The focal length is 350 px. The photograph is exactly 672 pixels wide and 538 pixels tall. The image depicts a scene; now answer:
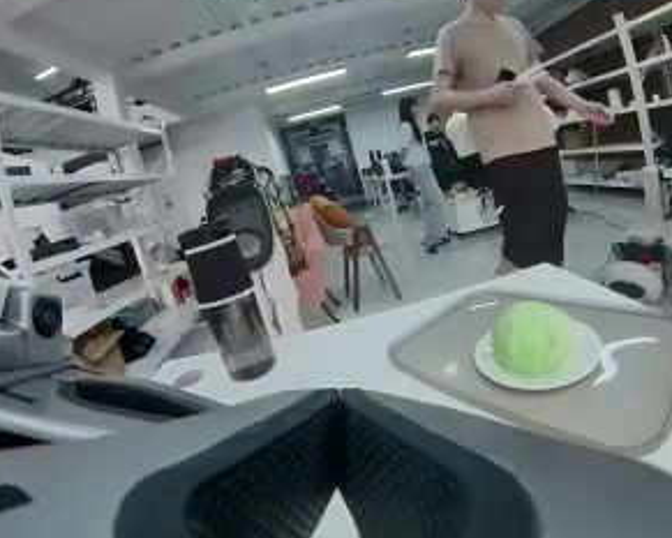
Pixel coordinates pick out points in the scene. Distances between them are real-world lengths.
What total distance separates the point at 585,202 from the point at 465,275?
2.190 metres

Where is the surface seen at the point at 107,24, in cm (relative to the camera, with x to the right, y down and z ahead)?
(-207.4, -209.3, 233.4)

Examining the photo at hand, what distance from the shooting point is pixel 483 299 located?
1.922ft

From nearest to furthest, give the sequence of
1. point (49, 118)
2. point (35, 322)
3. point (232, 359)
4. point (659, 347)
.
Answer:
point (35, 322) < point (659, 347) < point (232, 359) < point (49, 118)

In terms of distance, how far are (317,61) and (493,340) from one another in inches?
207.41

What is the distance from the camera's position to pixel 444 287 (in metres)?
2.629

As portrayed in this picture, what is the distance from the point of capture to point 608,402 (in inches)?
11.28

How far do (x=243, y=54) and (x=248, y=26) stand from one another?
694 mm

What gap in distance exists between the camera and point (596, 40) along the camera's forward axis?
2.761m

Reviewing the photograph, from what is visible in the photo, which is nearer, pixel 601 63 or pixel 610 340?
pixel 610 340

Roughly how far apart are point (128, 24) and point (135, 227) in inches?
75.43

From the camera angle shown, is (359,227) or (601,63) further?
(601,63)

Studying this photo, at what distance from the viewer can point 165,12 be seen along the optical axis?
2.476 meters

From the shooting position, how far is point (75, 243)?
1648 mm

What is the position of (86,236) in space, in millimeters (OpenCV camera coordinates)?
(-1675, -171, 2081)

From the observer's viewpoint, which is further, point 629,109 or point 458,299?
point 629,109

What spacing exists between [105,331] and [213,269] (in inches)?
79.02

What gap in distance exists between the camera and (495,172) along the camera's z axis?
56.21 inches

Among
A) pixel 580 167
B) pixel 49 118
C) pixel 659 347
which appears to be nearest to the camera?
pixel 659 347

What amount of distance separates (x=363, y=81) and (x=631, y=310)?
5.238m

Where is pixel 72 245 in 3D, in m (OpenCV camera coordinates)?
(-1.402, -0.083, 1.630)

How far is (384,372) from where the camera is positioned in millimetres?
482

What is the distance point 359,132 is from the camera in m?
5.073
